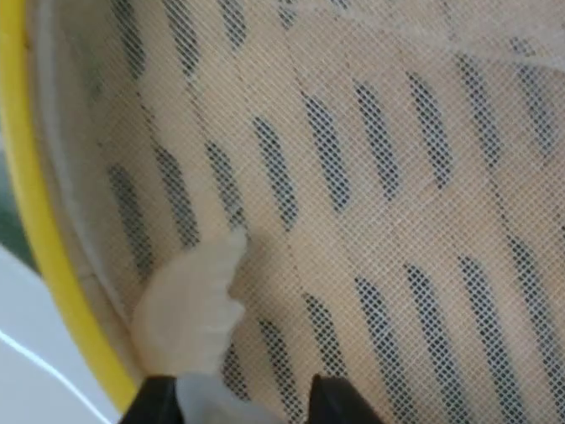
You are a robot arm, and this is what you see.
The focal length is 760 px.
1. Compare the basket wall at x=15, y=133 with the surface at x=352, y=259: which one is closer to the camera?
basket wall at x=15, y=133
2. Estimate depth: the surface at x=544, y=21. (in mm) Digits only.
202
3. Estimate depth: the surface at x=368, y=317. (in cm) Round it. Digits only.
20
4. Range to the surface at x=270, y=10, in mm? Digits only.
194
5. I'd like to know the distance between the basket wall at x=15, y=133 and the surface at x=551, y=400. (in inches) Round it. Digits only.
6
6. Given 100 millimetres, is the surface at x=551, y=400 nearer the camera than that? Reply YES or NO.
NO
